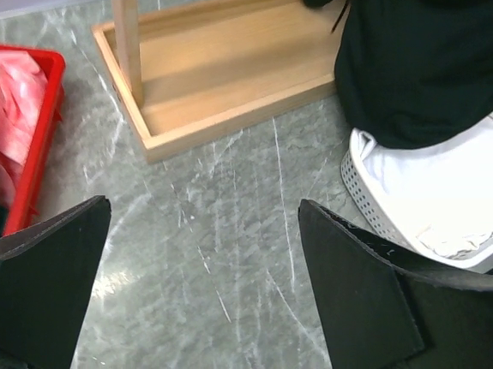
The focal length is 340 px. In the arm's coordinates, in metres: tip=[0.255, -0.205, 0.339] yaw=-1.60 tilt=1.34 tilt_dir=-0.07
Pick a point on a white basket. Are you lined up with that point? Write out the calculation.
White basket: at (388, 225)
Spot straight below the gripper: (168, 285)
Offset right in the picture ≈ 0.288 m
Offset up in the picture ≈ 0.078 m
Picture right, in the arm's axes = (cos(yaw), sin(yaw)) = (cos(-1.60), sin(-1.60)) = (-0.029, -1.000)
Picture up, in the arm's axes = (-sin(yaw), cos(yaw)) = (1.000, -0.029)
Move = offset right · picture right + offset up · picture up = 0.288 · (-0.029, -1.000) + 0.078 · (1.000, -0.029) = (0.070, -0.290) m
Goal = tip + move = (0.255, -0.205) + (0.070, -0.290) = (0.325, -0.495) m
Distance to move = √(0.070² + (-0.290)²) = 0.298 m
Lined up (within 0.02 m)? 0.298 ≥ 0.02, so no
